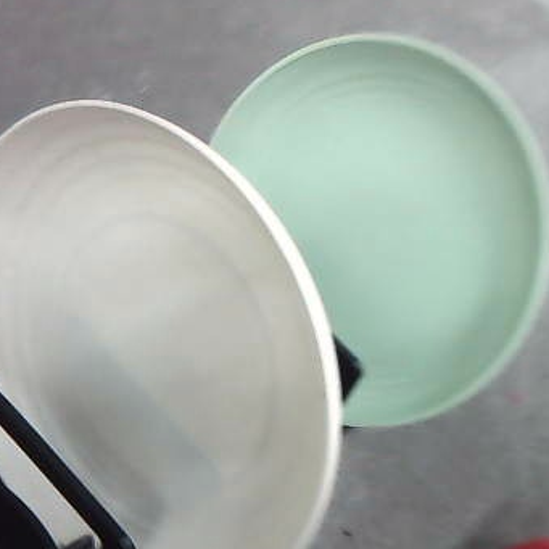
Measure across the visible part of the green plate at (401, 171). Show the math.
Actual span ≈ 19.6 cm
Edge pixels: (325, 42), (487, 380)
Span in the image = √((487 − 325)² + (380 − 42)²) = 375 px
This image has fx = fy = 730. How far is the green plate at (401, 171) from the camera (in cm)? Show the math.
Distance = focal length × actual span / span in the image = 730 × 19.6 / 375 = 38.2 cm
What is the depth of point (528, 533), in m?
0.442
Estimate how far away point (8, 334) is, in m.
0.345
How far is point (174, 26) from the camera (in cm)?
59.0
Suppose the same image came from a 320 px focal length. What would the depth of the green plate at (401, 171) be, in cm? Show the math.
Distance = focal length × actual span / span in the image = 320 × 19.6 / 375 = 16.7 cm
